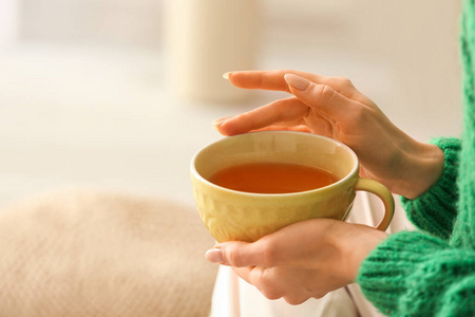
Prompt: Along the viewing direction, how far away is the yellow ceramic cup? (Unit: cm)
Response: 63.4

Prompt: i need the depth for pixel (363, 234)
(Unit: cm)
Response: 66.5

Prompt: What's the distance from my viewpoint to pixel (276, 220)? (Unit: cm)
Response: 64.6

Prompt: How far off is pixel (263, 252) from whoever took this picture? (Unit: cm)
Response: 65.6

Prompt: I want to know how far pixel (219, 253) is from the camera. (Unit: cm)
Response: 68.6

